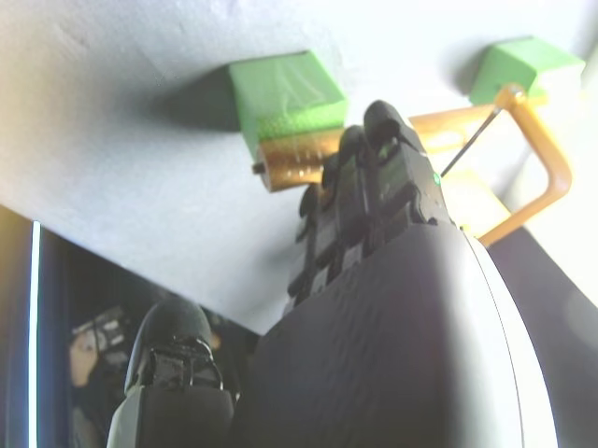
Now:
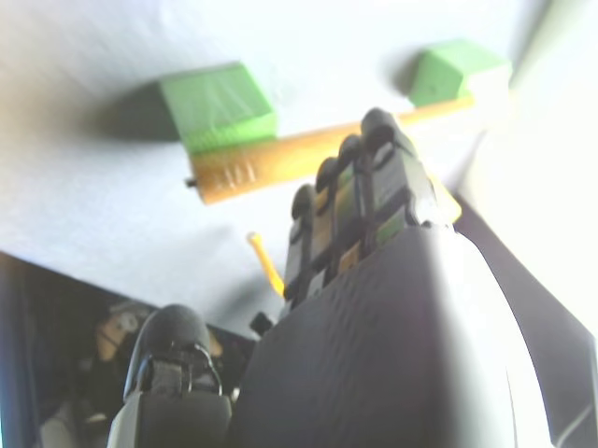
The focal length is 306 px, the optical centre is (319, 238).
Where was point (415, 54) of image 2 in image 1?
[480, 50]
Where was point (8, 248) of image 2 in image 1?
[65, 232]
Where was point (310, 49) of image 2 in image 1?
[378, 40]
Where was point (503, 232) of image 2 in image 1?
[552, 246]
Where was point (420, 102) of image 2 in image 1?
[482, 101]
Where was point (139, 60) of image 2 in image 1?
[213, 44]
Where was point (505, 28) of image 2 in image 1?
[573, 27]
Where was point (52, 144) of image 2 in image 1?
[120, 127]
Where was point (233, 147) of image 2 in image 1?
[303, 133]
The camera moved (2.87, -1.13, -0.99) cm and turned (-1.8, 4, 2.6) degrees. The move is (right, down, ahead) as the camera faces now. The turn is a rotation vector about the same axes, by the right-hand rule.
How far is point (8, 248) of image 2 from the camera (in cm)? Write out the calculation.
In image 1: (65, 232)
Lens distortion: too large to triangulate
Depth ≈ 25.1 cm
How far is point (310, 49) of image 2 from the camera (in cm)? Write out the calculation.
In image 1: (378, 40)
Lens distortion: small
Corrected for the turn = (378, 40) rotated by (1.8, -4, -2.6) degrees = (348, 26)
Shift in x = 348 - 310 = 38 px
Pixels from centre = 348 - 319 = 29 px
Depth = (focal length · move right - pixels from centre · move ahead) / shift = (306 · 2.87 - 29 · (-0.99)) / 38 = (878.22 - (-28.71)) / 38 = 906.93 / 38 = 23.9 cm
